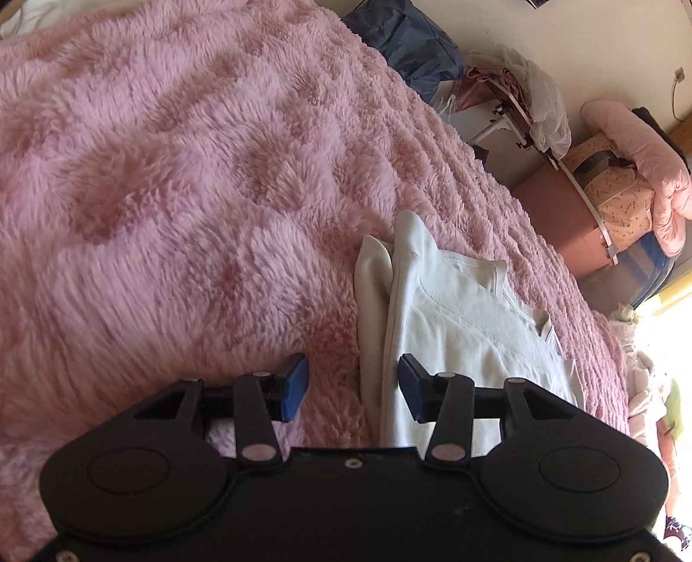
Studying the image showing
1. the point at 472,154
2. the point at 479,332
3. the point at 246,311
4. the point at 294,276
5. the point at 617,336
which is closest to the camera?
the point at 246,311

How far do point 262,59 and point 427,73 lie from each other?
1.139m

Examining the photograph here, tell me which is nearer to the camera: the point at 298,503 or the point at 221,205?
the point at 298,503

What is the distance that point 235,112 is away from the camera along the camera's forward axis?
17.3 centimetres

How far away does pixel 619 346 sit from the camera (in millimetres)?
1096

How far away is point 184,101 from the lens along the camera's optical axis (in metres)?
0.150

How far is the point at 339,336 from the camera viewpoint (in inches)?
6.60

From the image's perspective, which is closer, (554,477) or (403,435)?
(554,477)

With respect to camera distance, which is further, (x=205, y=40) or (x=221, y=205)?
(x=205, y=40)

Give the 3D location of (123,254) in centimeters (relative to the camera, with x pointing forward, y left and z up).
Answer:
(9.8, 8.7, 1.0)

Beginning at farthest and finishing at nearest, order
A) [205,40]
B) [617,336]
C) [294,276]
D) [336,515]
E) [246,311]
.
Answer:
[617,336]
[205,40]
[294,276]
[246,311]
[336,515]

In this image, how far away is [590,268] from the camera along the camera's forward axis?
54.36 inches

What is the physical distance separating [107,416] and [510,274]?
48.3 centimetres

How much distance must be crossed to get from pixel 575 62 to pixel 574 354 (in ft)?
5.051

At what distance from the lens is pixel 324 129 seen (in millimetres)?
239

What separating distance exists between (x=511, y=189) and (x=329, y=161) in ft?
5.819

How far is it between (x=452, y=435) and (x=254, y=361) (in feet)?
0.285

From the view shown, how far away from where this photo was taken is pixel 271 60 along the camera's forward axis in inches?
9.29

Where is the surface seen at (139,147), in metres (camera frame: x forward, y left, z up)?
(0.116, 0.100, 0.063)

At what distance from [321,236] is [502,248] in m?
0.328

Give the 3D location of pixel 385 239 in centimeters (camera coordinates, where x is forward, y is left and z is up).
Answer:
(23.7, -2.3, 3.2)

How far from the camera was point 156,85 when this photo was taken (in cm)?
13.7

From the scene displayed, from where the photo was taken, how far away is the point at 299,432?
0.413ft
